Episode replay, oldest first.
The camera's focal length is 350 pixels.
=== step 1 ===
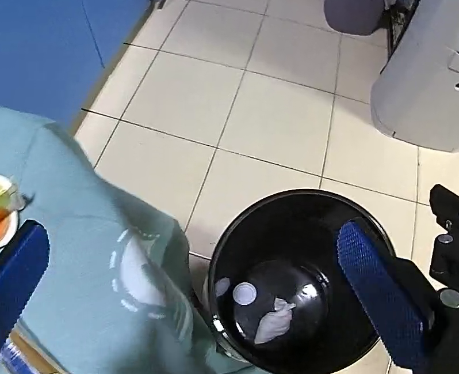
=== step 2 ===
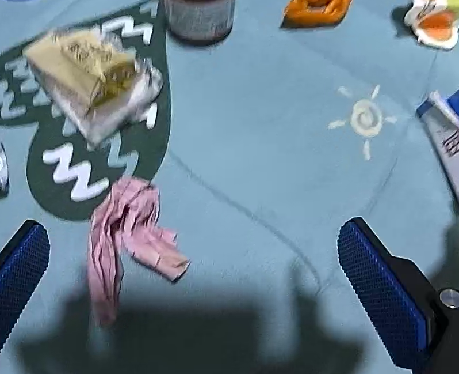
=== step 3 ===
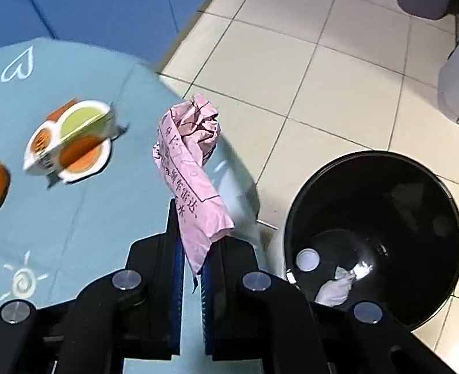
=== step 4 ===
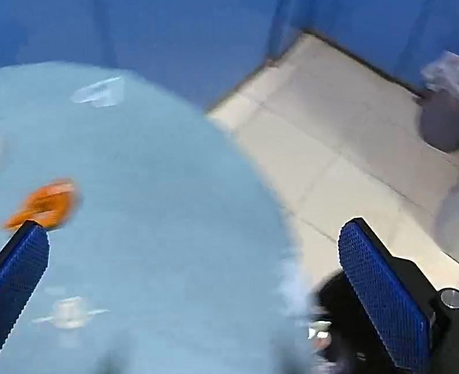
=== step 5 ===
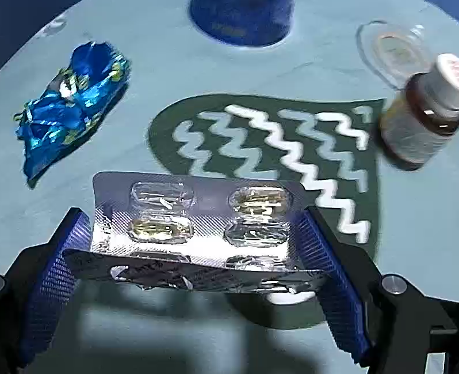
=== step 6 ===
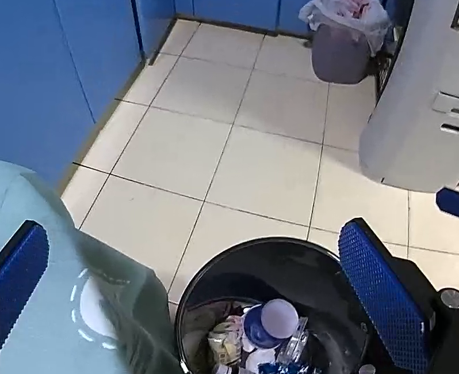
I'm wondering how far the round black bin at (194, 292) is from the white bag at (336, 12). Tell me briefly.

About 1.022 m.

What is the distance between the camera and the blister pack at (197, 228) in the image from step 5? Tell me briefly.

Around 0.114 m.

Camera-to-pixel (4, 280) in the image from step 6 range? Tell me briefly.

About 0.076 m.

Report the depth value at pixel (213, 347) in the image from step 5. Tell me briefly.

Looks like 0.152 m.

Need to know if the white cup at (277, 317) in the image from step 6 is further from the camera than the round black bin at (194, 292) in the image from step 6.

Yep.

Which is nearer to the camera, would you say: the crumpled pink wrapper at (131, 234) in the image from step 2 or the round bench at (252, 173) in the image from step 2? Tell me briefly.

The closer one is the crumpled pink wrapper.

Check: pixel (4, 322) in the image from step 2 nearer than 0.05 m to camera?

Nope.

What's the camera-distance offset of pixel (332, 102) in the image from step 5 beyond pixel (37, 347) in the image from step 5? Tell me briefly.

About 0.158 m.

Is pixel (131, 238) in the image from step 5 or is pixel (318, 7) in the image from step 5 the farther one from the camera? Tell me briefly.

Looks like pixel (318, 7) in the image from step 5.

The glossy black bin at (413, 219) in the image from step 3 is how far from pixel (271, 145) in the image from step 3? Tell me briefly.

0.506 m

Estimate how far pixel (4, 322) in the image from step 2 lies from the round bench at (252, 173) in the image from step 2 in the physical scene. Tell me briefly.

Around 0.143 m.

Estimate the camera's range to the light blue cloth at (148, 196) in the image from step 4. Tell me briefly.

0.289 m.

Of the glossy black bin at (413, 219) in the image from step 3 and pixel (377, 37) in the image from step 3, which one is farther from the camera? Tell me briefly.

It's pixel (377, 37) in the image from step 3.

